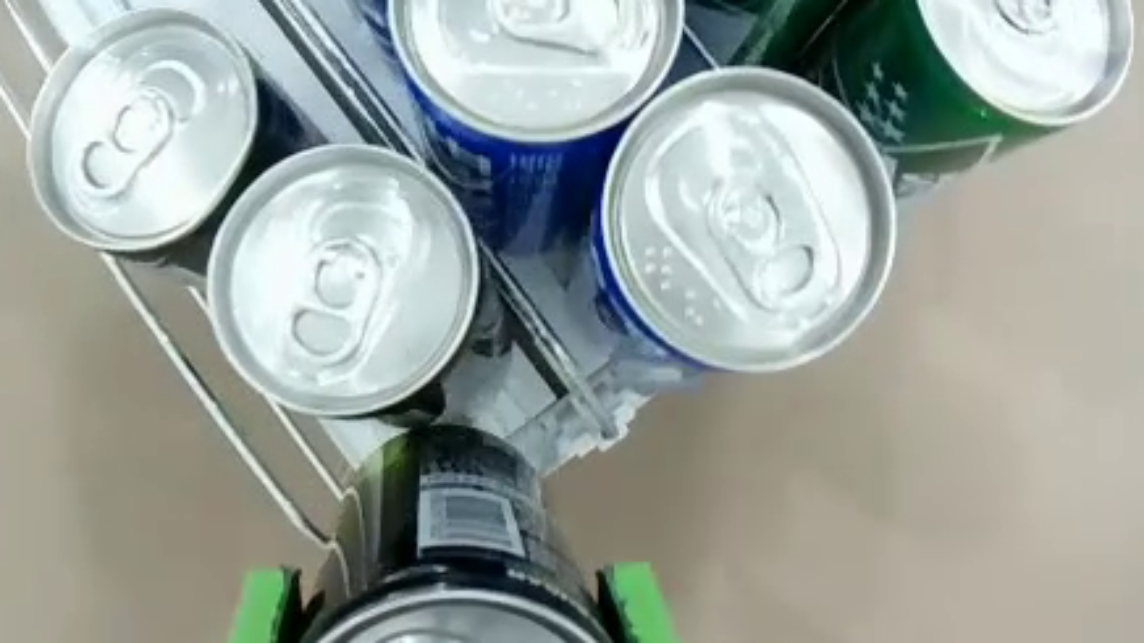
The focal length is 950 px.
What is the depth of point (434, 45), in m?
0.161
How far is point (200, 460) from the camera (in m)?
0.309
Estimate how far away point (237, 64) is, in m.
0.181
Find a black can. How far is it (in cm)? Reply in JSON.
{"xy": [156, 119], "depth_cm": 18.2}
